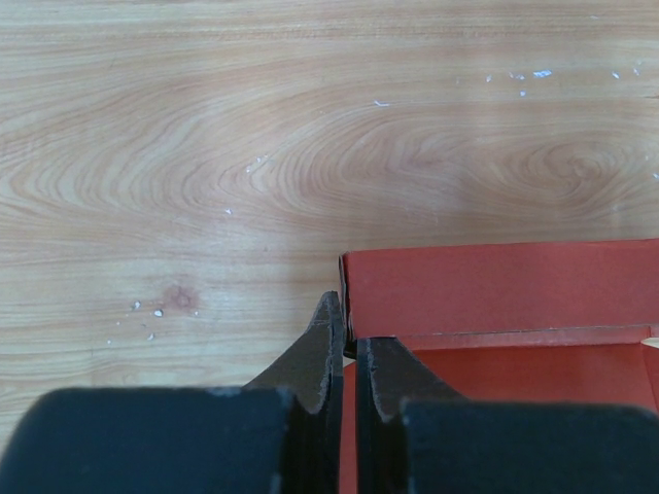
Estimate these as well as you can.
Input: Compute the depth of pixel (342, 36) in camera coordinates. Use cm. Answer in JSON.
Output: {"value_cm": 20.0}
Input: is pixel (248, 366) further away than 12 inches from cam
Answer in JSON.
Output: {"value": false}
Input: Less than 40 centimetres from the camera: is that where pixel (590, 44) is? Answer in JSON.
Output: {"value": true}
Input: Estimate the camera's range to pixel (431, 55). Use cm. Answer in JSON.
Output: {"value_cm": 20.2}
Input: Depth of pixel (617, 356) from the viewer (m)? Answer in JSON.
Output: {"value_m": 0.172}
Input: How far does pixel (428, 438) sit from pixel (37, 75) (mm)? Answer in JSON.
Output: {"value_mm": 225}
